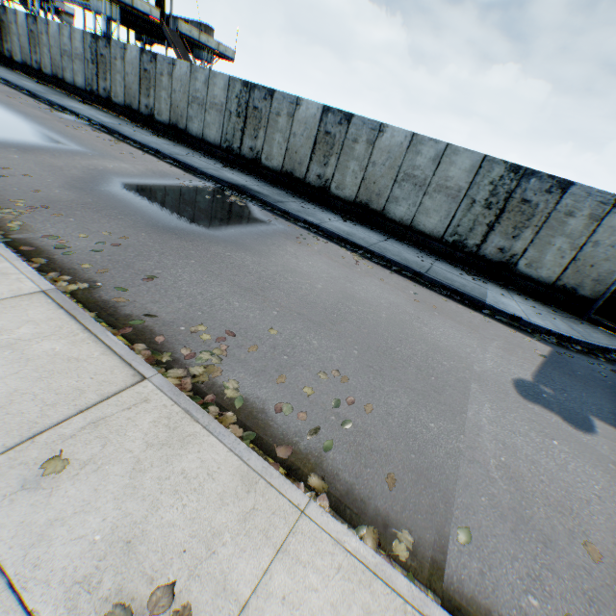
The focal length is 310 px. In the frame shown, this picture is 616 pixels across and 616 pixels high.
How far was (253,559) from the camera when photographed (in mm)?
2037

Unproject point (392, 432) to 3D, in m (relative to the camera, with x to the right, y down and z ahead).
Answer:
(0.99, 1.46, 3.62)

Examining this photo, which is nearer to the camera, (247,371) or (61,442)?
(61,442)

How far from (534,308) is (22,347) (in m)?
11.3

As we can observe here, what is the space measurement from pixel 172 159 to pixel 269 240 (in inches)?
297

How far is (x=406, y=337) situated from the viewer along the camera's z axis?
18.7ft

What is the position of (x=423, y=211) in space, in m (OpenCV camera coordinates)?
(4.17, -3.48, 11.09)

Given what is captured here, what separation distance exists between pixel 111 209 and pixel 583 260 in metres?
12.9

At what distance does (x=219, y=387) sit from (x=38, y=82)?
27432 mm

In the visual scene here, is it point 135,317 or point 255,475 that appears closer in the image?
point 255,475

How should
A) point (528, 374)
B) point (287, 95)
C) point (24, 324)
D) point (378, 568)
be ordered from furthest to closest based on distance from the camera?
point (287, 95) > point (528, 374) > point (24, 324) > point (378, 568)

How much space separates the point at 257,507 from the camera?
2.31 m

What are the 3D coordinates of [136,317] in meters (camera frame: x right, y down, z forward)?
(-2.23, 0.12, 4.00)

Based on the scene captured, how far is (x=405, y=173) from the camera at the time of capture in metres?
11.0

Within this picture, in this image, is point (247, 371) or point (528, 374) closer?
point (247, 371)

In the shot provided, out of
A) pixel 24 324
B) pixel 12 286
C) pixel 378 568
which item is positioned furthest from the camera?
pixel 12 286

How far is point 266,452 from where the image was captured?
2.93 m

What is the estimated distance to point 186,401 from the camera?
9.54 ft

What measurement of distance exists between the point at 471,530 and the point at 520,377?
12.4ft

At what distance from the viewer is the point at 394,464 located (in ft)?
10.6

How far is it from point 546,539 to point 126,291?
5.71 metres

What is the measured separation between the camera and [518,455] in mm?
3912

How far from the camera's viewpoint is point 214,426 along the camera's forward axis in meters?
2.77
